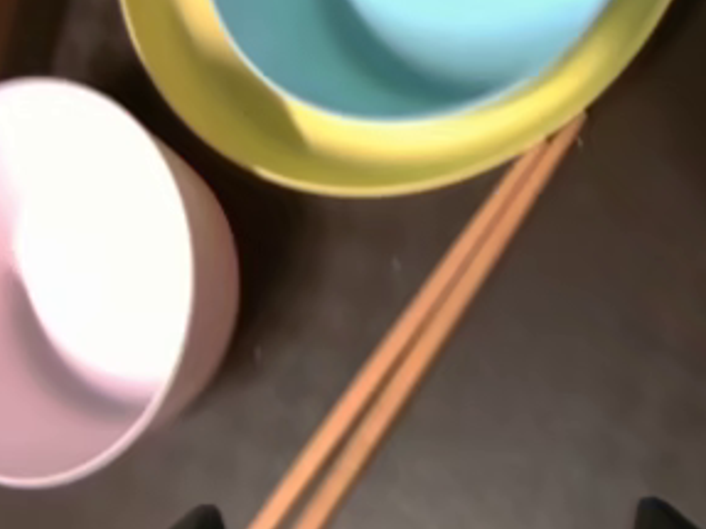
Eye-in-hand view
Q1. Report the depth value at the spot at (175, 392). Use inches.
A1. 9

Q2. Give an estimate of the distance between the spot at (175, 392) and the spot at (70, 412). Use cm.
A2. 6

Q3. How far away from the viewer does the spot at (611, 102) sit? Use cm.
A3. 23

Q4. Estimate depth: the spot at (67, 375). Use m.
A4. 0.28

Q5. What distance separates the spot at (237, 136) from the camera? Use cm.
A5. 26

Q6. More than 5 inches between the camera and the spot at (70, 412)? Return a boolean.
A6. True

